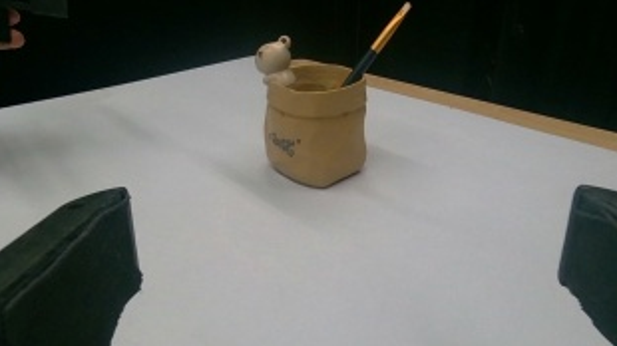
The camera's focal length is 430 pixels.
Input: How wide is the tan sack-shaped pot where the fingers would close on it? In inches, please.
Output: 3.0
